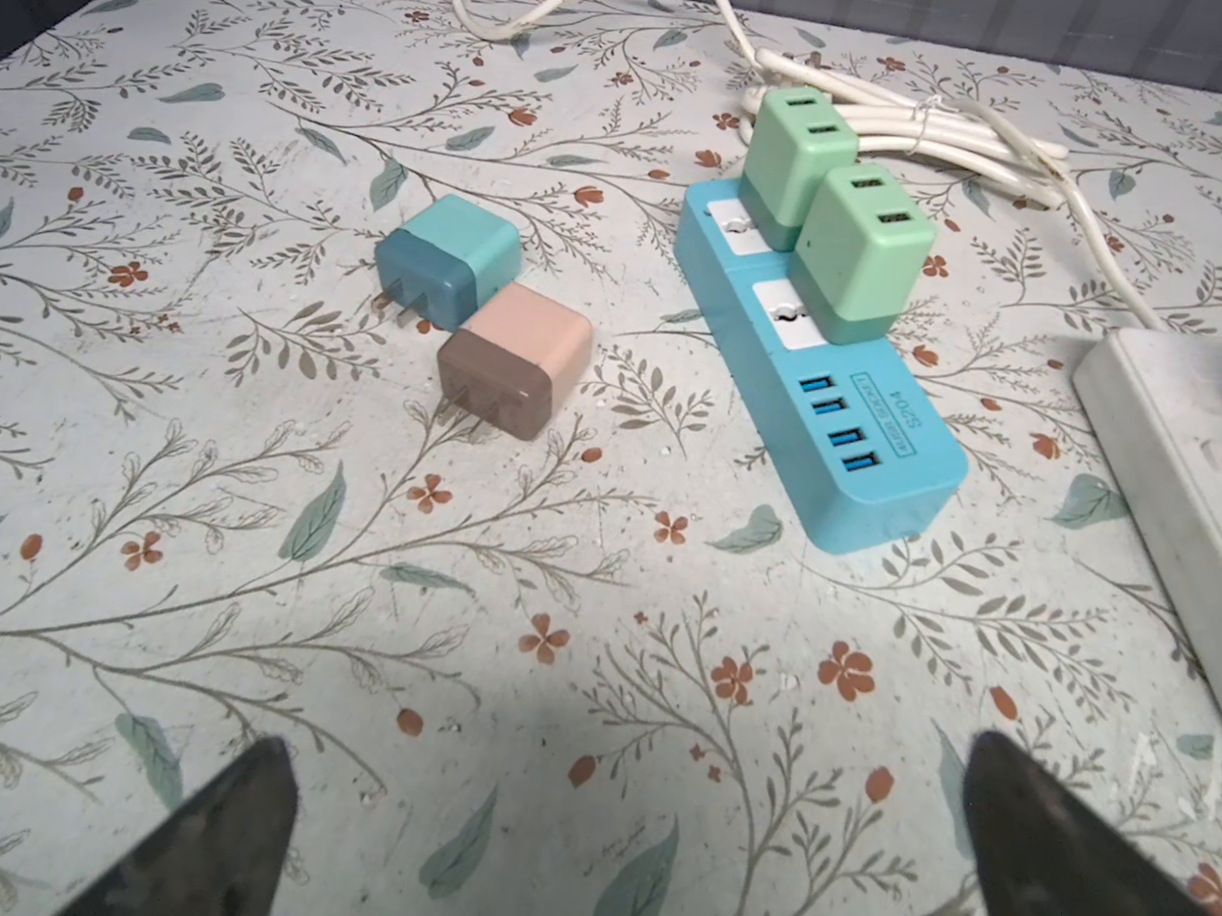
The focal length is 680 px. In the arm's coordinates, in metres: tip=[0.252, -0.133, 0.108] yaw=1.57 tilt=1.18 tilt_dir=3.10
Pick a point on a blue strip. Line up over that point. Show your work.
Blue strip: pixel (819, 383)
Going straight down, the gripper lands at: (585, 882)
Gap right in the image ≈ 0.077 m
Gap up in the image ≈ 0.134 m
Image right, in the arm's axes = (cos(yaw), sin(yaw)) = (cos(1.57), sin(1.57)) = (0.001, 1.000)
Image up, in the arm's axes = (-sin(yaw), cos(yaw)) = (-1.000, 0.001)
Move = gap right × image right + gap up × image up = 0.077 × (0.001, 1.000) + 0.134 × (-1.000, 0.001) = (-0.134, 0.077) m
Target = tip + move = (0.252, -0.133) + (-0.134, 0.077) = (0.118, -0.056) m
Length of the move = √((-0.134)² + 0.077²) = 0.155 m
Lined up before the move (within 0.02 m)? 0.155 ≥ 0.02, so no
